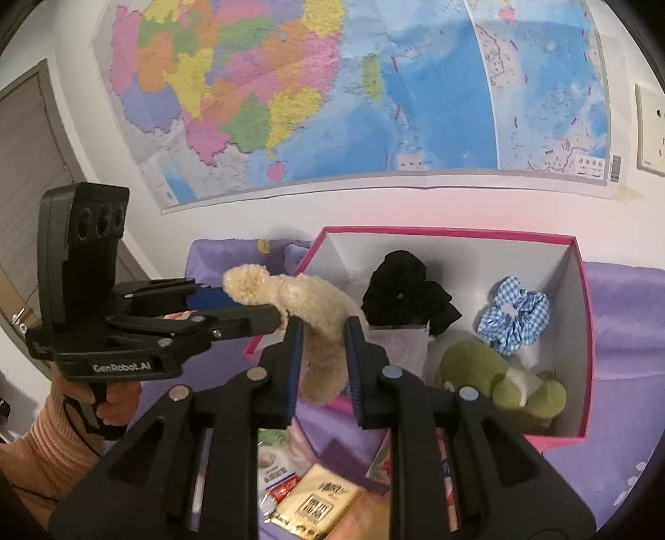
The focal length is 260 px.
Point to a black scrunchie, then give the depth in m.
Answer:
(405, 291), 0.255 m

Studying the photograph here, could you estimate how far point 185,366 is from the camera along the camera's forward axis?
0.347 m

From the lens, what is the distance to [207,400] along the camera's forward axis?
0.215ft

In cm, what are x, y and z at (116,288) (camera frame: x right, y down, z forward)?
(-16.3, 2.2, 15.4)

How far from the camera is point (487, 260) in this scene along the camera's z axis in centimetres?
22.1

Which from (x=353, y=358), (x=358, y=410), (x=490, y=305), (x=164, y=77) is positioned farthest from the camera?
(x=164, y=77)

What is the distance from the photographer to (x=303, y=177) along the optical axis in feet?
1.042

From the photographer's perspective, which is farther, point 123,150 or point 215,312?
point 123,150

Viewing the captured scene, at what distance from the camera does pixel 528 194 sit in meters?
0.184

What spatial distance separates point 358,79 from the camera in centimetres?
19.8

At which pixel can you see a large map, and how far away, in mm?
[332, 92], 219 mm

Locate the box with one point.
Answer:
(582, 332)

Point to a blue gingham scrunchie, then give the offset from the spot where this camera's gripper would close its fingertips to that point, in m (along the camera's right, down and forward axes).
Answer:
(515, 316), offset (0.194, 0.020, 0.071)

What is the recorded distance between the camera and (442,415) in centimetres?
6.1

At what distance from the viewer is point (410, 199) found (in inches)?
10.48

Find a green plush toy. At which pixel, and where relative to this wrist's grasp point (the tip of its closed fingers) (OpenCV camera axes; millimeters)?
[498,378], offset (134, 54, 16)

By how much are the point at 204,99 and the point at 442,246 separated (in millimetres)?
377

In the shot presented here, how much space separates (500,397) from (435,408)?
12.3 cm

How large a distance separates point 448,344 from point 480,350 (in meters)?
0.068

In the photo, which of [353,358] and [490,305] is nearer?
[353,358]

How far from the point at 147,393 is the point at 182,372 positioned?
358 mm

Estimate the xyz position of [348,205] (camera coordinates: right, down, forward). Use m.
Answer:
(0.033, -0.069, 0.316)
